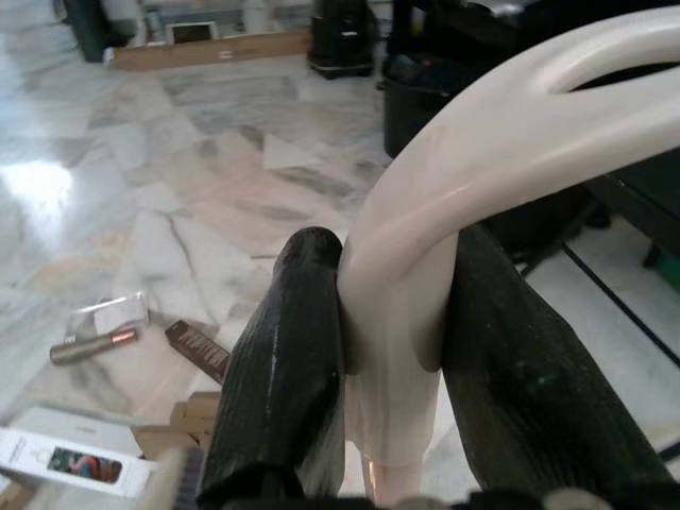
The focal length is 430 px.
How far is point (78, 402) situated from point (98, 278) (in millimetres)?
317

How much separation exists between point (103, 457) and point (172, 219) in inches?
25.03

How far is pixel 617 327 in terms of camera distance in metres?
0.896

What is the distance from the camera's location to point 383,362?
76mm

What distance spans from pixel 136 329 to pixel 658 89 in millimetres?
983

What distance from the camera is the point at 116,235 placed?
3.683ft

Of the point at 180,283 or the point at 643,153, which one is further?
the point at 180,283

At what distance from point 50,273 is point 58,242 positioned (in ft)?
0.376

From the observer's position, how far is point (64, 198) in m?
1.241

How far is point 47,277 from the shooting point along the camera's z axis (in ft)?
3.325

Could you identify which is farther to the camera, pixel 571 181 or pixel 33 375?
pixel 33 375

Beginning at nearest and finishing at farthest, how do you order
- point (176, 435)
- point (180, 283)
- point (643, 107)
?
point (643, 107)
point (176, 435)
point (180, 283)

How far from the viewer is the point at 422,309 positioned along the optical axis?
6.9cm

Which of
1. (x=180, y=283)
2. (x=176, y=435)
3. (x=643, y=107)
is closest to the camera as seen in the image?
(x=643, y=107)

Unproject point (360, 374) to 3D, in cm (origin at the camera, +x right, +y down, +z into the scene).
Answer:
(0.4, 2.3, 7.9)

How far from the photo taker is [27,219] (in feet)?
3.836

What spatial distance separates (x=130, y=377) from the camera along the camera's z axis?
32.67 inches

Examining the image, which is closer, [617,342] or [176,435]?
[176,435]

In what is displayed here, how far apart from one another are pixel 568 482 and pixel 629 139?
0.173 feet

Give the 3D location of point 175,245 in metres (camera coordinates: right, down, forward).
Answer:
(-0.423, -0.006, 1.092)

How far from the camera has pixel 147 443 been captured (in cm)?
66.2

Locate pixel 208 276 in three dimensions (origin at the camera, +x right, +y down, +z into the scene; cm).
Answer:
(-31.5, 6.8, 101.6)

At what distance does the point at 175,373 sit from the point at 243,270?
0.288 m
